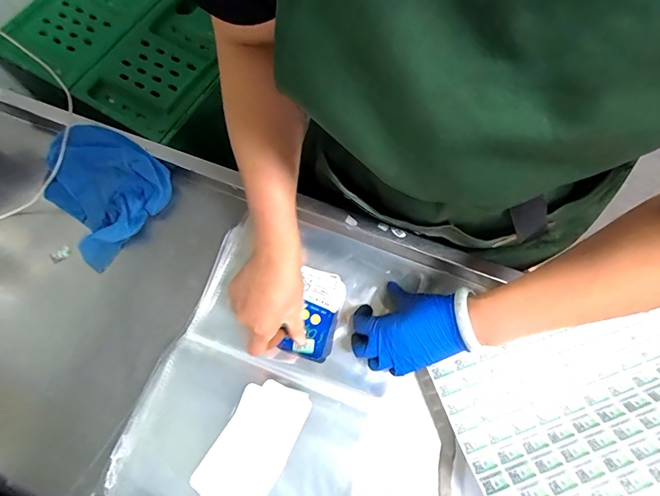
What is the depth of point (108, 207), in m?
0.478
